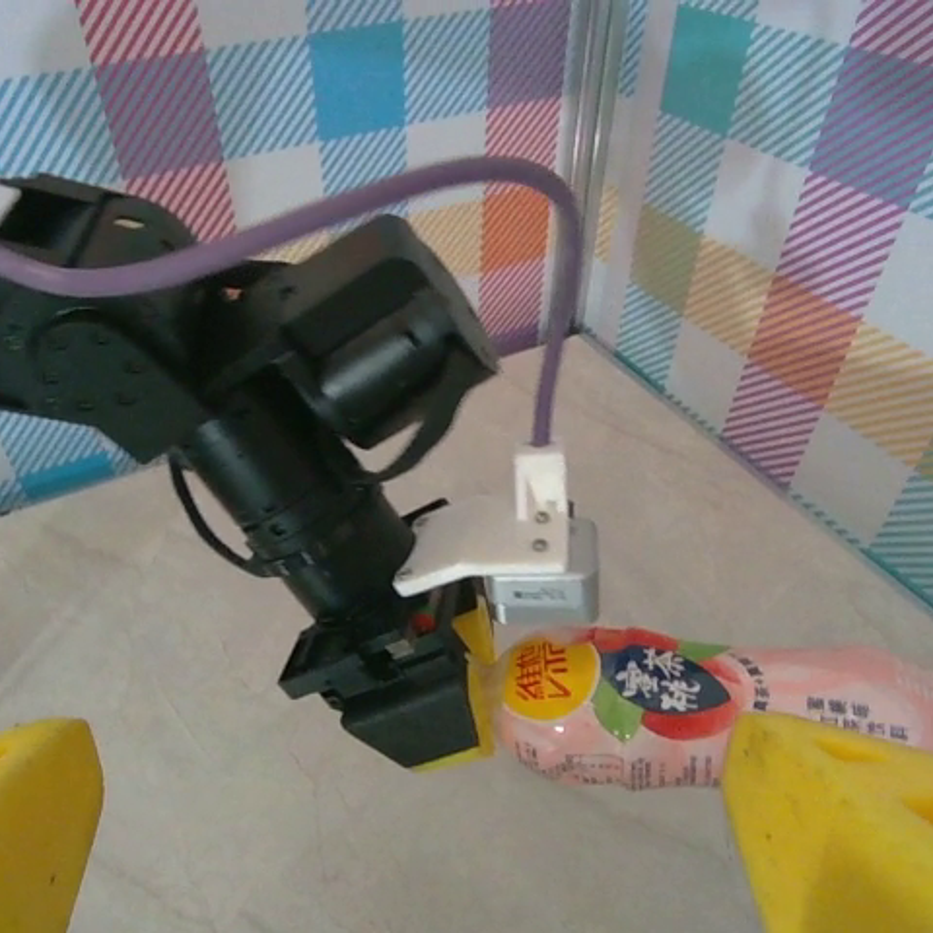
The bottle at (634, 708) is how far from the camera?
The bottle sits about 29.9 centimeters away.
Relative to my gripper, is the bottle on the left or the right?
Confirmed: right.
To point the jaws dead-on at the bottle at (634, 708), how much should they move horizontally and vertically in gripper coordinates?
Move the gripper 9.0 centimeters right and 14.4 centimeters down.
